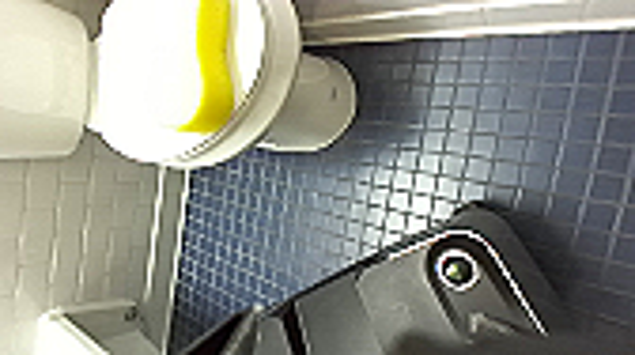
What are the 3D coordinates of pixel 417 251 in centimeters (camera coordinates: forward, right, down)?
(53.0, 17.6, 11.4)

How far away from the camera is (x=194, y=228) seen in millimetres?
1271

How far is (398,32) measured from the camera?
77.7 cm

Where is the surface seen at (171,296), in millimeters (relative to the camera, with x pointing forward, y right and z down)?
(1332, -552, 470)

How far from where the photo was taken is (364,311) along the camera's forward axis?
617 millimetres

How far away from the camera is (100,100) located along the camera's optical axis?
0.738 meters

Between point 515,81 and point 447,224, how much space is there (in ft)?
1.148

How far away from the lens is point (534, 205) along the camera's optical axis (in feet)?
2.152

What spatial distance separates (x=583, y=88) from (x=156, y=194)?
1247 millimetres

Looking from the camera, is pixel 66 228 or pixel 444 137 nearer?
pixel 444 137

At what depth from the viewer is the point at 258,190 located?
42.91 inches

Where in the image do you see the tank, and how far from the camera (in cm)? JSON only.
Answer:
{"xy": [39, 81], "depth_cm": 65.2}

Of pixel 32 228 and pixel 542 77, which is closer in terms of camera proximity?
pixel 542 77

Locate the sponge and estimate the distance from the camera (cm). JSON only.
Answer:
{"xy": [217, 66], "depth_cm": 47.8}

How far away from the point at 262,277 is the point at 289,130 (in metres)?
0.543

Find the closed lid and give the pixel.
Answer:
(153,66)

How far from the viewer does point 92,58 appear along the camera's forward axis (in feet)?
2.382

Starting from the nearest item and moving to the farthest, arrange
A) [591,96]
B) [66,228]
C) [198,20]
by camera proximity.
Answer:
[198,20] < [591,96] < [66,228]

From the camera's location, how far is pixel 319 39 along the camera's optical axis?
2.963ft

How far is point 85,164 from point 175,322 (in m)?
0.722
